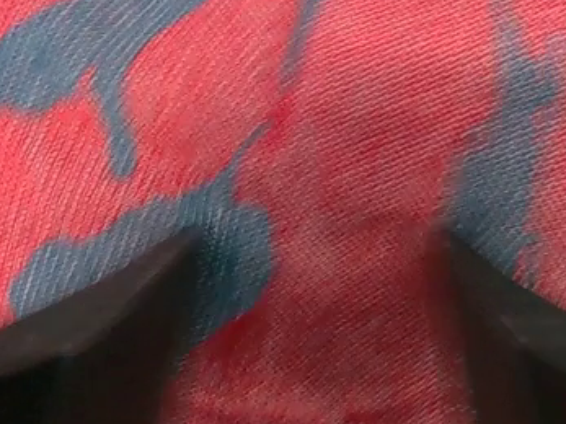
Operator: The spot at pixel (x=420, y=227) — depth?
Robot: Somewhere near 13.7 cm.
Operator: Tell me which of the spot at pixel (x=283, y=403) and the spot at pixel (x=323, y=33) sits nearer to the lens.
Robot: The spot at pixel (x=323, y=33) is closer.
Operator: camera to the spot at pixel (x=512, y=219) distance pls
Robot: 13.2 cm.
Operator: What is the depth value of the spot at pixel (x=478, y=49)?
Robot: I'd say 12.6 cm.
Operator: Is the spot at pixel (x=7, y=279) in excess of 20 cm from the lens? Answer yes or no.
Robot: no
Operator: distance camera the spot at pixel (x=395, y=279)
Robot: Maybe 14.1 cm.
Operator: Distance from the spot at pixel (x=512, y=219) to the spot at pixel (x=420, y=227)?
Robot: Straight line: 2.0 cm.
Operator: What is the distance between the spot at pixel (x=395, y=279) and the spot at pixel (x=323, y=33), measured point to point?
Robot: The distance is about 5.6 cm.
